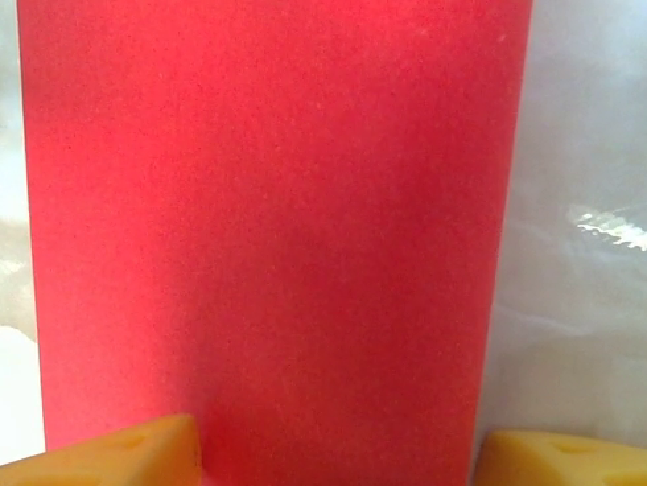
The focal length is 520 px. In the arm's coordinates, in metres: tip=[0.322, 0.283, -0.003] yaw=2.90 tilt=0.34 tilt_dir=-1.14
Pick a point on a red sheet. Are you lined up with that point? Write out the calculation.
Red sheet: at (271, 106)
Going straight down, the gripper lands at: (352, 439)
Offset right in the image ≈ -0.009 m
Offset up in the image ≈ 0.058 m
Image right, in the arm's axes = (cos(yaw), sin(yaw)) = (cos(2.90), sin(2.90)) = (-0.971, 0.239)
Image up, in the arm's axes = (-sin(yaw), cos(yaw)) = (-0.239, -0.971)
Move = offset right * image right + offset up * image up = -0.009 * (-0.971, 0.239) + 0.058 * (-0.239, -0.971) = (-0.005, -0.058) m
Goal = tip + move = (0.322, 0.283) + (-0.005, -0.058) = (0.317, 0.225) m
Length of the move = sqrt((-0.005)^2 + (-0.058)^2) = 0.058 m
Lined up (within 0.02 m)? 0.058 >= 0.02, so no
